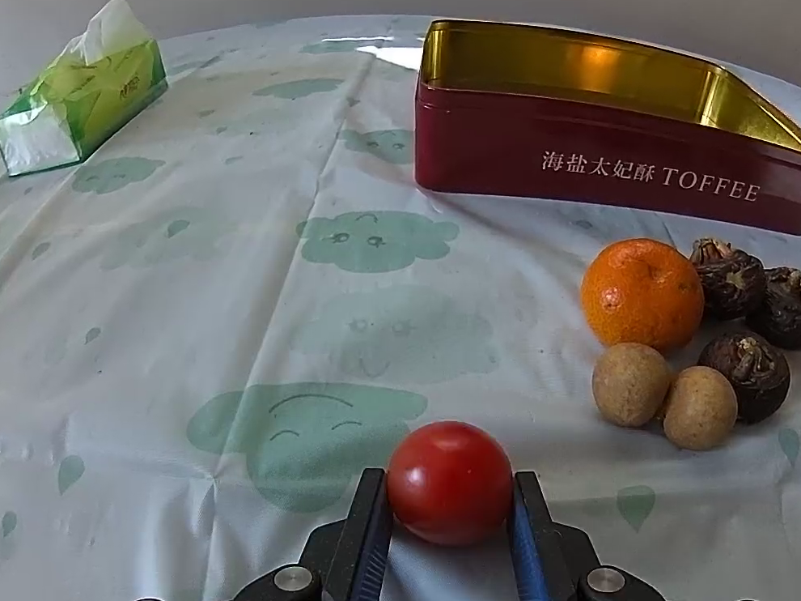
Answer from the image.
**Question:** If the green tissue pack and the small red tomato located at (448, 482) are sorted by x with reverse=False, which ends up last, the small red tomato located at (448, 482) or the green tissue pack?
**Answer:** The small red tomato.

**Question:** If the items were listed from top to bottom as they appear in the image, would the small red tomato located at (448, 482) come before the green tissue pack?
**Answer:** No.

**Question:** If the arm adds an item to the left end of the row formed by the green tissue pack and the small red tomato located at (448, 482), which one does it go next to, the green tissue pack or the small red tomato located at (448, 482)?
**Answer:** The green tissue pack.

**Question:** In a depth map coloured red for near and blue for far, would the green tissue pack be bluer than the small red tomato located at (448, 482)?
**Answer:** Yes.

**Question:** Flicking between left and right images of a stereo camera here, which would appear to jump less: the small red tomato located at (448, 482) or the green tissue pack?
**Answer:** The green tissue pack.

